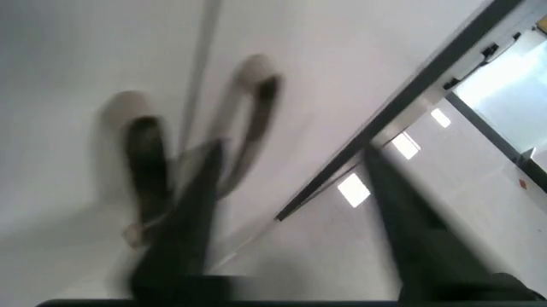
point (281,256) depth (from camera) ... 83.3 cm.
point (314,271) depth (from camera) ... 86.3 cm.
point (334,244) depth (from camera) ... 93.7 cm.
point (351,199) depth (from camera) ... 107.1 cm.
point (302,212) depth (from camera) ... 94.1 cm.
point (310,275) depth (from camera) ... 85.8 cm.
